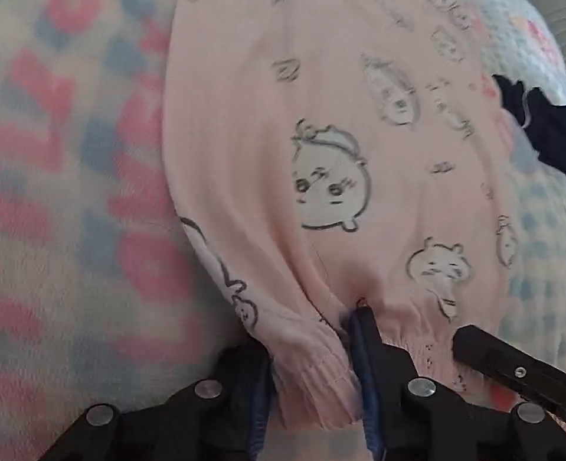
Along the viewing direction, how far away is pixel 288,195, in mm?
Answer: I'd say 113 millimetres.
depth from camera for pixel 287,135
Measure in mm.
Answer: Maybe 119 millimetres.
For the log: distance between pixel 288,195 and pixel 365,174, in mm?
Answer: ~42 millimetres
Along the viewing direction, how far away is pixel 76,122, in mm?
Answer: Estimated at 85 millimetres.
